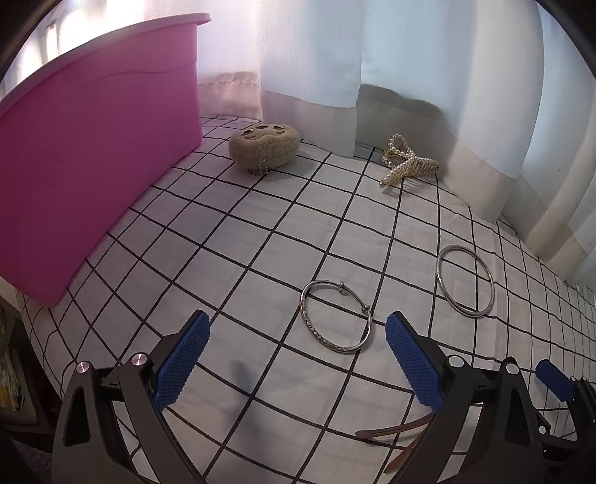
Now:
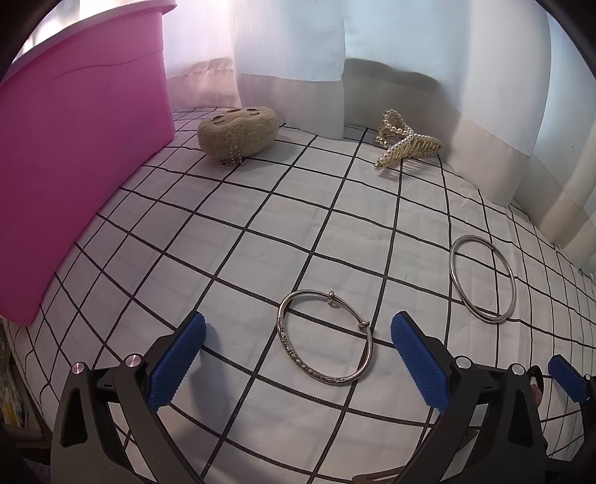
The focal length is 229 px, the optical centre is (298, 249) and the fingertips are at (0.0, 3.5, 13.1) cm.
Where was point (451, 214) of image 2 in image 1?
[441, 227]
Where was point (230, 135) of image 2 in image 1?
[259, 150]
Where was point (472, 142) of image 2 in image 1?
[466, 165]
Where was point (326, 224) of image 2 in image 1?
[338, 230]
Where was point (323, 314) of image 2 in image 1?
[335, 299]
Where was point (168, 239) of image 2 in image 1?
[205, 235]
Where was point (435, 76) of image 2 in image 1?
[438, 104]
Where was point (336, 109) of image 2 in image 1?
[349, 130]
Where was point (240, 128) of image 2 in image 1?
[268, 144]
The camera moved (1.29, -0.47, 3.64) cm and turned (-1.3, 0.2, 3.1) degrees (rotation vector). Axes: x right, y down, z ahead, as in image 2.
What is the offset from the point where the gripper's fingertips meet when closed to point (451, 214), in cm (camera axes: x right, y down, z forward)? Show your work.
Same point in image 1: (441, 227)
Lens distortion: too large to triangulate
Depth ~ 15.7 cm
Right of the camera ~ 12.7 cm
Down from the camera ~ -2.9 cm
From the fingertips = (right, down, depth) - fingertips = (12.7, -2.9, 15.7) - (0.0, 3.5, 13.1) = (12.7, -6.4, 2.6) cm
Would closing now pinch that exact spot? no
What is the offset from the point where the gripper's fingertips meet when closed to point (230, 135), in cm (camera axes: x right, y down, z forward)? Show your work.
Same point in image 1: (259, 150)
Lens distortion: too large to triangulate
Depth ~ 16.4 cm
Right of the camera ~ -5.6 cm
Down from the camera ~ -9.2 cm
From the fingertips = (right, down, depth) - fingertips = (-5.6, -9.2, 16.4) - (0.0, 3.5, 13.1) = (-5.6, -12.7, 3.3) cm
Would closing now pinch that exact spot? no
